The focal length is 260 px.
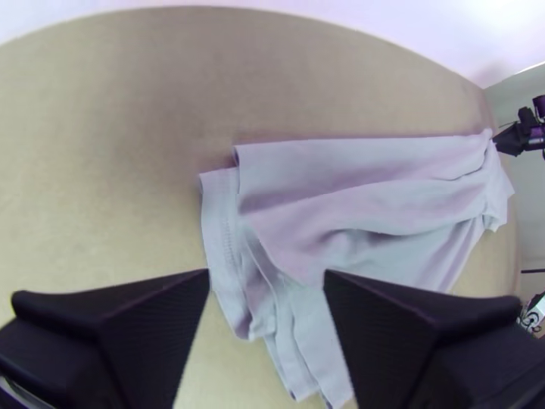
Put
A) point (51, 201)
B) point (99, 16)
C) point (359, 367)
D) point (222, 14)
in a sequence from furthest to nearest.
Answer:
point (222, 14), point (99, 16), point (51, 201), point (359, 367)

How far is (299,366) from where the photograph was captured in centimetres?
17.6

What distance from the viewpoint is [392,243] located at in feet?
0.72

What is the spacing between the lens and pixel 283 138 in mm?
199

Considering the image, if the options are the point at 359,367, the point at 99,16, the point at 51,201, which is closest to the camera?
the point at 359,367

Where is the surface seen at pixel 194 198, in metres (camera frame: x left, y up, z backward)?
(0.050, 0.004, -0.162)

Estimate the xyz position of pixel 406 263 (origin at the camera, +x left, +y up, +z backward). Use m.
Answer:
(-0.133, -0.058, -0.231)

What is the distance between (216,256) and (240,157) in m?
0.07

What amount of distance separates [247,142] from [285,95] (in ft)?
0.20

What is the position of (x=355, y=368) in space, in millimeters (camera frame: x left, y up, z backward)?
(-29, -56, -74)

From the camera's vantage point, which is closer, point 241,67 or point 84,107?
point 84,107

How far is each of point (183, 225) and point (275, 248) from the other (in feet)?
0.19

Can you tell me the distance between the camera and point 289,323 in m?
0.17

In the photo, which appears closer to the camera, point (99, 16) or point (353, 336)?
point (353, 336)

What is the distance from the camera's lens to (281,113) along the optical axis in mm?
202

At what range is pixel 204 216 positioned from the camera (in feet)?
0.53

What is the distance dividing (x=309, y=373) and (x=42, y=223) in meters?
0.22

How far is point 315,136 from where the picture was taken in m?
0.21

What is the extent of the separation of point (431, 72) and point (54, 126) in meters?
0.54

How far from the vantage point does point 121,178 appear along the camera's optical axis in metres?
0.14

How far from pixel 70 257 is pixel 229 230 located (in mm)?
105

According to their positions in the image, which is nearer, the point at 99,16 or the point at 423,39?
the point at 99,16

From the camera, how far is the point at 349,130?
23.3 centimetres
